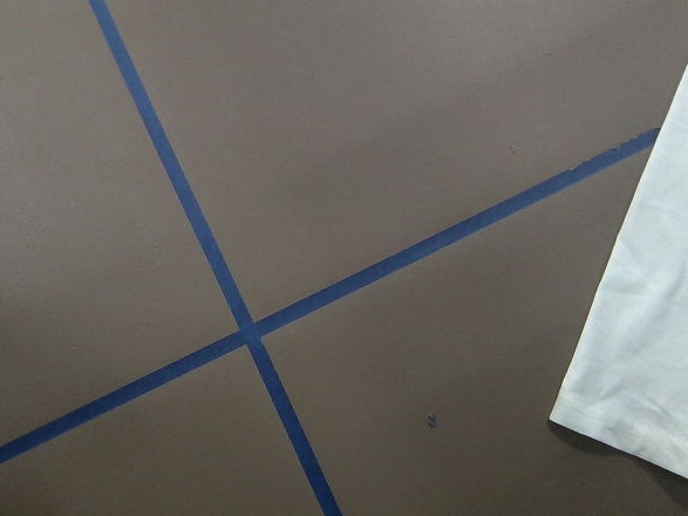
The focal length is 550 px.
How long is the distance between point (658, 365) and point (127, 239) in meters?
0.344

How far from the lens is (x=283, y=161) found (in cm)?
35.8

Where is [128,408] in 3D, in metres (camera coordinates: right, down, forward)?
(-0.135, 0.094, 0.341)

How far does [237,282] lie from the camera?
13.74 inches

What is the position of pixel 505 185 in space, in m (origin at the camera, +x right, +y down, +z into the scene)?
(0.104, -0.046, 0.351)

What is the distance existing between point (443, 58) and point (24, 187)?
0.289m

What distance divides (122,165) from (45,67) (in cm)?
8.9

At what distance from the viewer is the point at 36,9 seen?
0.376m

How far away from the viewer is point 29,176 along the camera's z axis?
14.26 inches

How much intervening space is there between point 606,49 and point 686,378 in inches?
8.54

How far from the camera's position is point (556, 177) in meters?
0.351

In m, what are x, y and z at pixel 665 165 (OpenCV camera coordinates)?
(0.207, -0.059, 0.349)

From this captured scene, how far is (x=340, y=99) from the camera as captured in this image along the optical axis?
0.362m

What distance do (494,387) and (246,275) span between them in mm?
171

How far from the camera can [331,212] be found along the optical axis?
0.353 m

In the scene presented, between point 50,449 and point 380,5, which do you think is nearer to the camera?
point 50,449

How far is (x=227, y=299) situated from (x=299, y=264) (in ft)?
0.166

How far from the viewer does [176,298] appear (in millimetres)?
349

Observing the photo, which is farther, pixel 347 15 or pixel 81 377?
pixel 347 15

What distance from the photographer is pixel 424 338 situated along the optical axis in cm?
34.1
